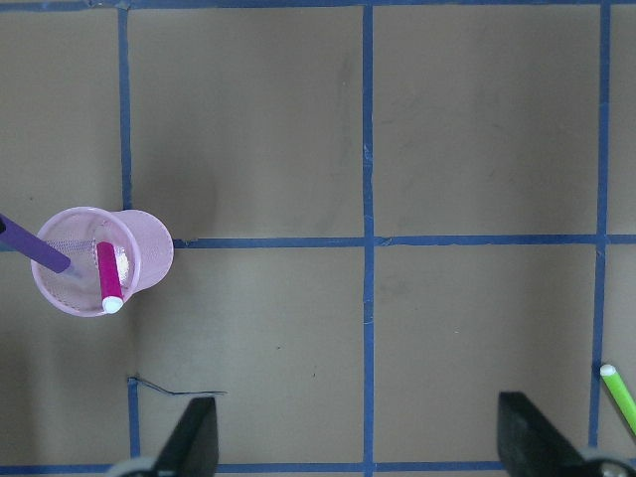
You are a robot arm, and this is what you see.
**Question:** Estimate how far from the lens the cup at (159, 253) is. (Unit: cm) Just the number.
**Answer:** 42.8

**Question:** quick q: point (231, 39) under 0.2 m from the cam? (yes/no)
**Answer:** no

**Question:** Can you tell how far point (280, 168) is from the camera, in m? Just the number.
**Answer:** 0.468

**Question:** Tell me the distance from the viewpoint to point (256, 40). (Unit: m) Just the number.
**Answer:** 0.459

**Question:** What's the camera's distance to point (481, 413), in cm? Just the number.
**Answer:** 48.5

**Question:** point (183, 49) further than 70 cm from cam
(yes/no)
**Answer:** no

